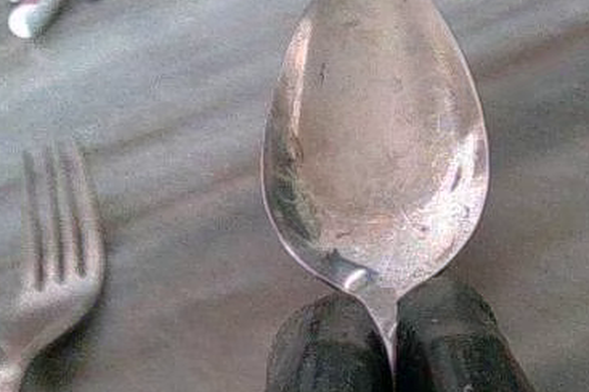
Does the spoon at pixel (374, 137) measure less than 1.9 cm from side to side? No
